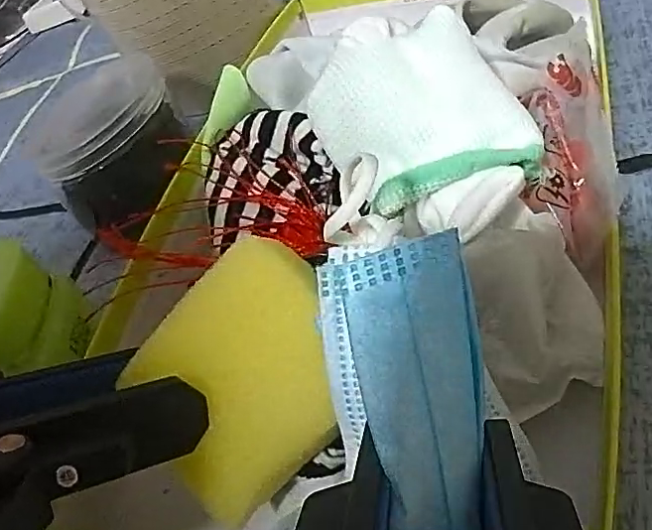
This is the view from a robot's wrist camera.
<question>What is the distance between the camera and pixel column 50, row 223?</question>
<answer>31.1 centimetres.</answer>
<question>Find the distance between pixel column 541, row 286 and the camera.</question>
<answer>14.0 centimetres.</answer>
<question>how far away is pixel column 499, row 120 from the camera in this shot</question>
<answer>15.7 centimetres.</answer>
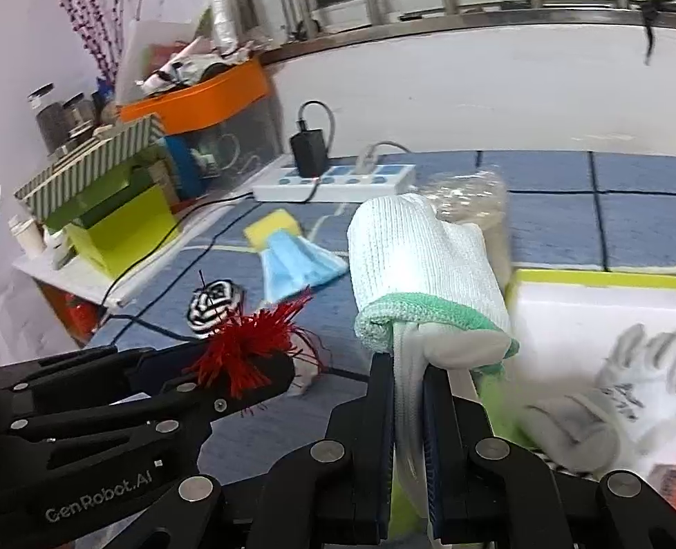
<question>What is the distance between the camera and pixel column 104, row 476?</question>
<answer>8.3 centimetres.</answer>
<question>Find the distance between pixel column 562, row 55 and the camera.</question>
<answer>51.7 centimetres.</answer>
<question>how far away is pixel column 66, row 364 from the camera in this shot</question>
<answer>15.9 centimetres.</answer>
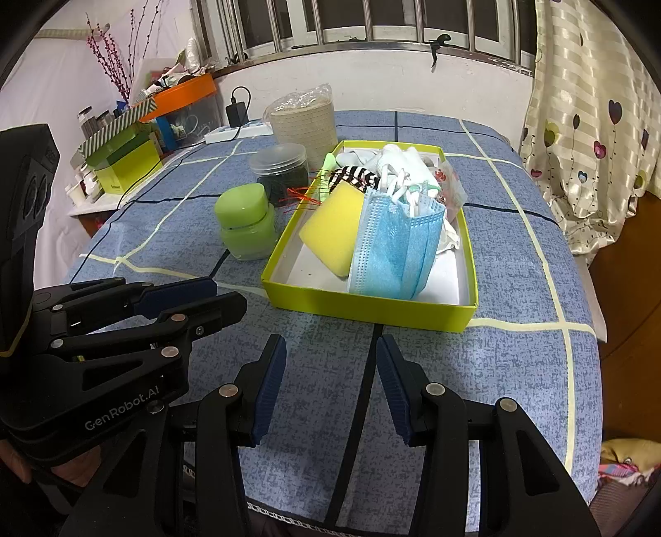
<question>What is the distance between the camera and pixel column 393, row 117?</question>
<answer>50.5 centimetres.</answer>
<question>Find the distance between pixel column 357, row 209 and the camera.</question>
<answer>17.8 centimetres.</answer>
<question>how far away is pixel column 230, row 260 from the camera in this shot</question>
<answer>24.7 centimetres.</answer>
